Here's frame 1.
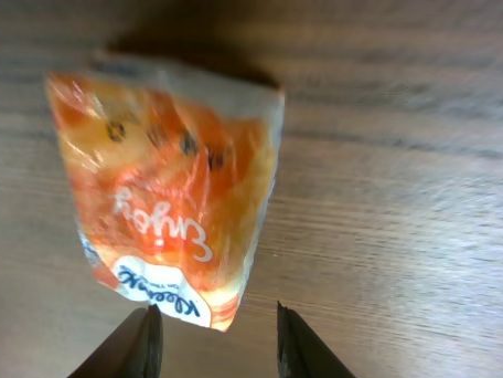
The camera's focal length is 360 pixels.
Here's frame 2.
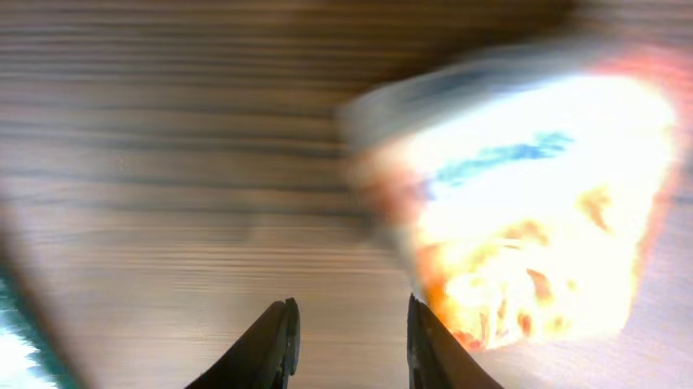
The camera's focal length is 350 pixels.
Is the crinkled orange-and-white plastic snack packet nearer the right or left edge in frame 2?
Right.

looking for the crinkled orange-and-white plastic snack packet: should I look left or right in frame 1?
Left.

